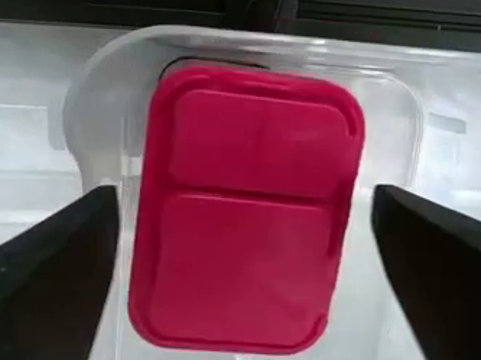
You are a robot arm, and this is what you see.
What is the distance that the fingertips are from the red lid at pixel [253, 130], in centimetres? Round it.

Estimated at 2 cm.

